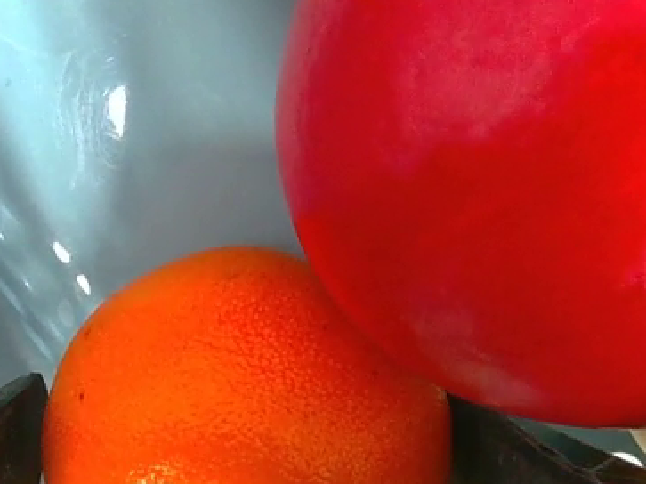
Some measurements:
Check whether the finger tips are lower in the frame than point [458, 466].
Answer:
no
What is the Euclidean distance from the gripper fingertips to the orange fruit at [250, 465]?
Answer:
0.043 m
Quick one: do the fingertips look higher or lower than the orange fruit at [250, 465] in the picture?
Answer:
higher
